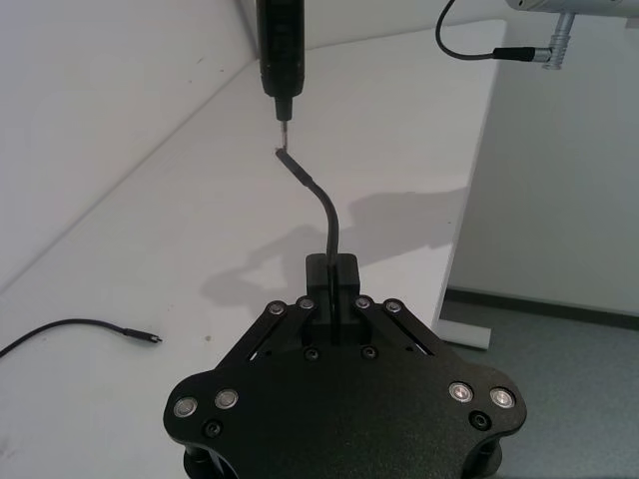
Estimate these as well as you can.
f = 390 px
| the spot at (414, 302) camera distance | 302 mm |
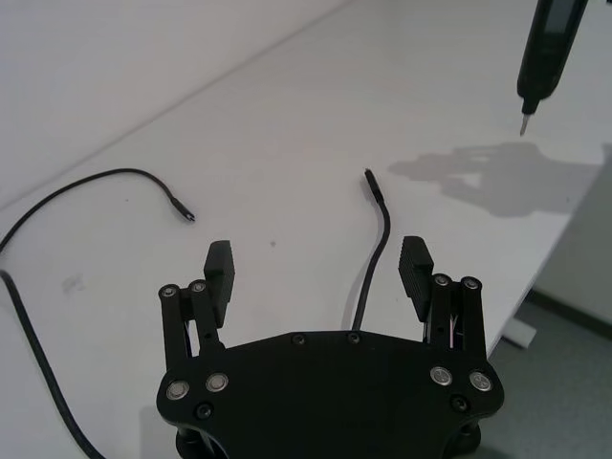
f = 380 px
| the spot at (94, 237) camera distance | 367 mm |
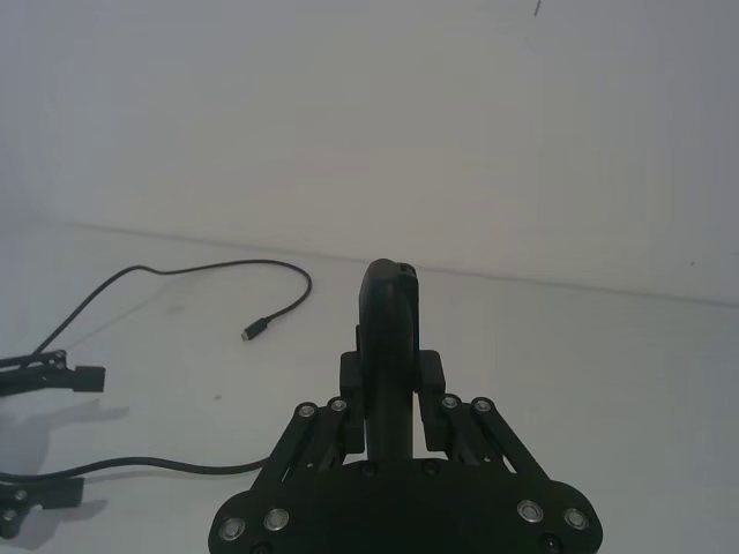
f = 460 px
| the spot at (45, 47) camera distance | 663 mm |
